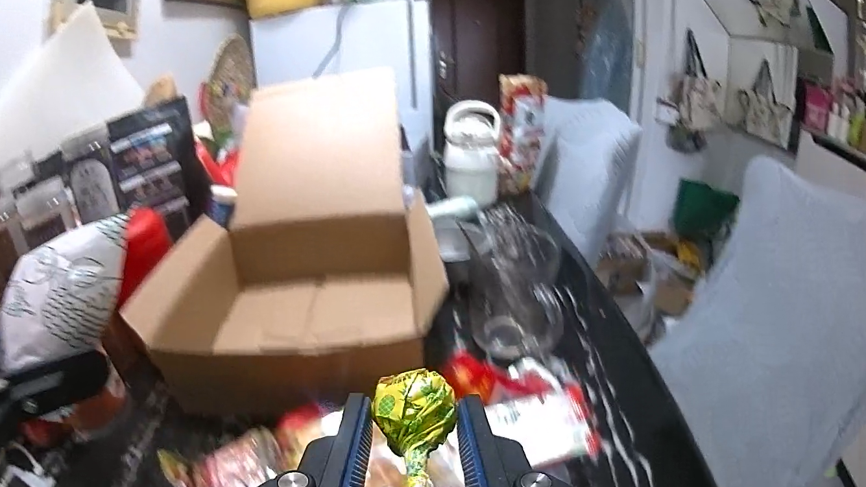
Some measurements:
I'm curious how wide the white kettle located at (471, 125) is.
Around 9.5 cm
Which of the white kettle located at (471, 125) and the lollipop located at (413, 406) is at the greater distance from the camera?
The white kettle
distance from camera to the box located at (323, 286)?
Around 50.6 cm
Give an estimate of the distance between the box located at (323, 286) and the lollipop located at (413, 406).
Around 41.4 cm
